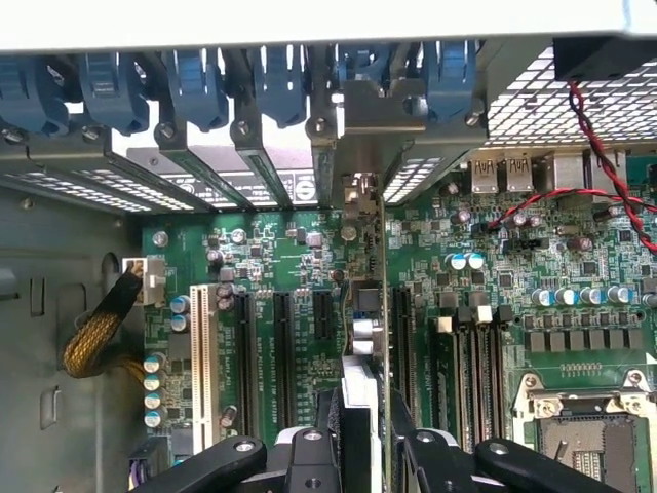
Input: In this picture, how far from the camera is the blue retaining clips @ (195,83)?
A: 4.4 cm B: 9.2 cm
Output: B
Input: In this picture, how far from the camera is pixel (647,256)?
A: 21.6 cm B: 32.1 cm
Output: A
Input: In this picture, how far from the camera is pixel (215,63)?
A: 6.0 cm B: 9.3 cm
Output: B
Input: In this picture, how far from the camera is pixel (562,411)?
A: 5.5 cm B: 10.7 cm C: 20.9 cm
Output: C
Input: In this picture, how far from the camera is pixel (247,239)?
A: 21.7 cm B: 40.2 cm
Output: A
